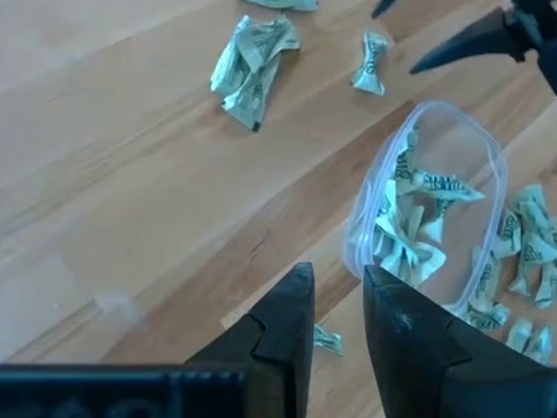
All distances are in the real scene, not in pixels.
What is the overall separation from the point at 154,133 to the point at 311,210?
116 mm

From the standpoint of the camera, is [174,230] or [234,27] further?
[234,27]

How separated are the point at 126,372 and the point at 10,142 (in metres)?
0.243

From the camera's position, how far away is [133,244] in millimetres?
245

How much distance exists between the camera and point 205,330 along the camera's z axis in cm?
25.1

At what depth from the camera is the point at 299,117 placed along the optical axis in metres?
0.296

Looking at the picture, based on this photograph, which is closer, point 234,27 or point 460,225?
point 234,27

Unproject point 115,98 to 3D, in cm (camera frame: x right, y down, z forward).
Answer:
(-10.0, -6.7, 25.5)

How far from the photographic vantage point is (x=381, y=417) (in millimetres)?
281

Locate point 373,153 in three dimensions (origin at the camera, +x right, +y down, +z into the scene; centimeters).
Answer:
(7.5, -4.3, 31.3)

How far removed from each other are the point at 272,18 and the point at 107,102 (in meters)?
0.135

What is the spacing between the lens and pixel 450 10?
0.367m

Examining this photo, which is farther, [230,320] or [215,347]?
[230,320]

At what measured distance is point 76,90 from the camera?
0.813ft

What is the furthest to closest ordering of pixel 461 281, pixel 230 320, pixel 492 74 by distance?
pixel 492 74
pixel 461 281
pixel 230 320

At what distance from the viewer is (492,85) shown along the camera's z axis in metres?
0.373

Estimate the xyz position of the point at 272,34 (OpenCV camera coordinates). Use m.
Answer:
(-0.003, -0.123, 0.286)

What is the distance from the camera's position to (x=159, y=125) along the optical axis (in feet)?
0.857

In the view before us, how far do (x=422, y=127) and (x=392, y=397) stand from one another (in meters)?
0.288

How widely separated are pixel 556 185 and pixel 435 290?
189mm

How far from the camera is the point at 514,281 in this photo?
1.112 feet

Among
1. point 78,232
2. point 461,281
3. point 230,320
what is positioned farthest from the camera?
point 461,281

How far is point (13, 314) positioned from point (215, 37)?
209 mm
